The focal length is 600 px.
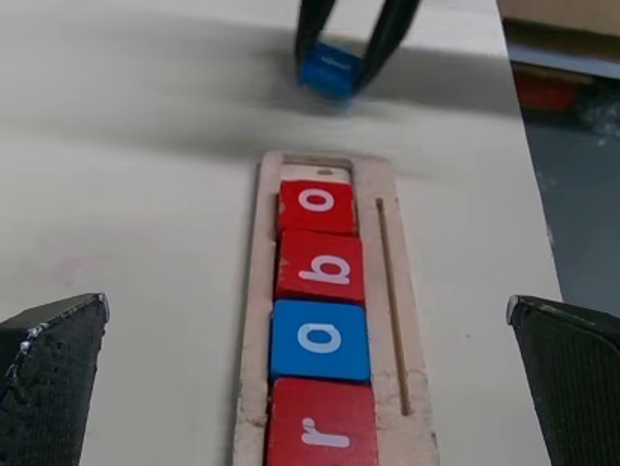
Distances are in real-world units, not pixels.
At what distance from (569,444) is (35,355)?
0.075m

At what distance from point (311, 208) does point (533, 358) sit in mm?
156

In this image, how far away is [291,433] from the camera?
168 millimetres

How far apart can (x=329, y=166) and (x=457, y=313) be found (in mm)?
97

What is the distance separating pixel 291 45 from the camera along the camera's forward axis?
373 millimetres

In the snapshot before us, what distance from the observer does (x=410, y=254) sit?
0.803 feet

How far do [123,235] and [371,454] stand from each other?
0.129 m

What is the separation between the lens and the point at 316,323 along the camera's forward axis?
20.1 cm

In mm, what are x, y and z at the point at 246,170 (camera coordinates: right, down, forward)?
(-29, -28, 275)

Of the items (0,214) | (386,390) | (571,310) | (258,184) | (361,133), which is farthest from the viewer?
(361,133)

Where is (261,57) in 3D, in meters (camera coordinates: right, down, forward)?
(-0.029, -0.103, 0.357)

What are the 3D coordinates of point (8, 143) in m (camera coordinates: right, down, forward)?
(-0.140, -0.042, 0.267)

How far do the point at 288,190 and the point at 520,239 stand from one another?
10.1cm

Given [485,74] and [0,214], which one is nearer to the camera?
[0,214]

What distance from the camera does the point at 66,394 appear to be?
8.0 cm

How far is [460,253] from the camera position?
251 millimetres

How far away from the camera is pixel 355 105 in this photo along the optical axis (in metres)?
0.330

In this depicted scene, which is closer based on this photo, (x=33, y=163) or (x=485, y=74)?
(x=33, y=163)

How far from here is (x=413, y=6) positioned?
12.21 inches

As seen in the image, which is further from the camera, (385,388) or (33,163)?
(33,163)

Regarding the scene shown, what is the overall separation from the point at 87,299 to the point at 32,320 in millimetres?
17

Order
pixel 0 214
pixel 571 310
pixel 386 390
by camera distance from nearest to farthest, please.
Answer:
pixel 571 310, pixel 386 390, pixel 0 214

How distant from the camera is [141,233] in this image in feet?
0.772
